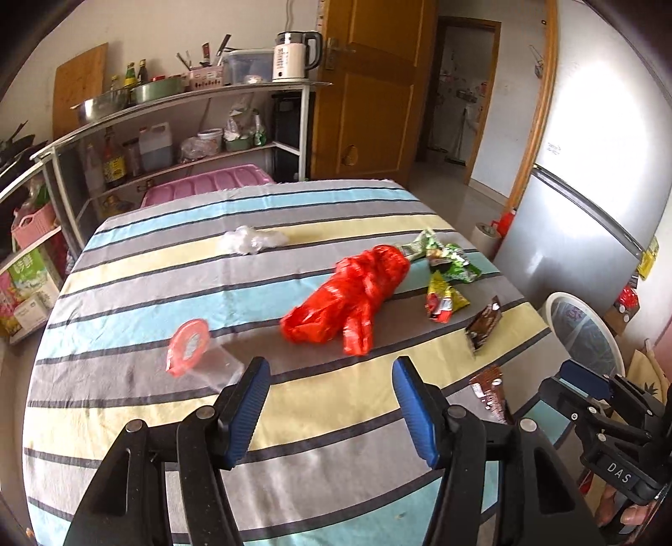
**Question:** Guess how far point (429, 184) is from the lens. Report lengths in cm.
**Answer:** 206.8 cm, roughly.

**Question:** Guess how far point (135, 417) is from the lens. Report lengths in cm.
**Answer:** 13.2 cm, roughly.

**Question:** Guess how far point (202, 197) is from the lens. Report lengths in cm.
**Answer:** 37.5 cm, roughly.

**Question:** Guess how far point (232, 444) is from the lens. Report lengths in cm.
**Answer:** 6.5 cm, roughly.

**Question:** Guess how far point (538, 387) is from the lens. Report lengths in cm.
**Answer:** 17.4 cm, roughly.

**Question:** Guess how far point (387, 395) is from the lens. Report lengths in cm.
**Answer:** 17.3 cm, roughly.

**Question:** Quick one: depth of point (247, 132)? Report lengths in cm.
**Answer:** Roughly 102.5 cm from the viewpoint.

